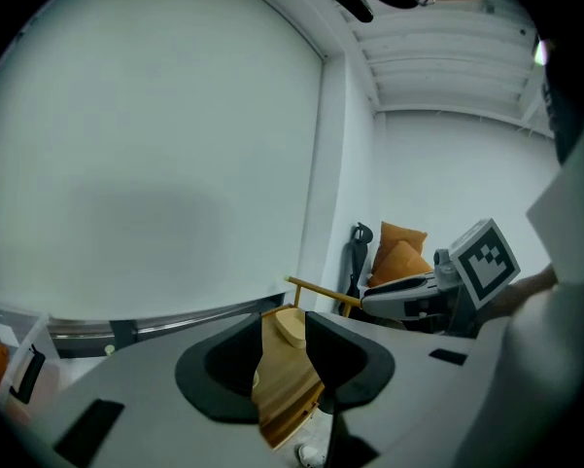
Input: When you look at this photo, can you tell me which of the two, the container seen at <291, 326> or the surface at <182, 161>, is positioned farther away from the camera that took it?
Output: The container seen at <291, 326>.
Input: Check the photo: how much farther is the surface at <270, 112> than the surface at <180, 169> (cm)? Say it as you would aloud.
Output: Twenty centimetres.
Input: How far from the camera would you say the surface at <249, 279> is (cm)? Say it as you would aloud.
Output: Sixty-five centimetres.
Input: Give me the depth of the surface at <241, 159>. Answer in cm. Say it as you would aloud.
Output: Fifty-four centimetres.
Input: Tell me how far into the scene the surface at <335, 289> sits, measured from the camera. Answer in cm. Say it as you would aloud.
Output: One hundred thirteen centimetres.
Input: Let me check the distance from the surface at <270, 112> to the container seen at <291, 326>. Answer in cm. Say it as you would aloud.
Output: Ninety-four centimetres.
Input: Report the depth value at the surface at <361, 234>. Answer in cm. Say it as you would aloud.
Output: One hundred twenty centimetres.
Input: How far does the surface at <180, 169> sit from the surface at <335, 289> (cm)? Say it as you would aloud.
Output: One hundred twenty-three centimetres.
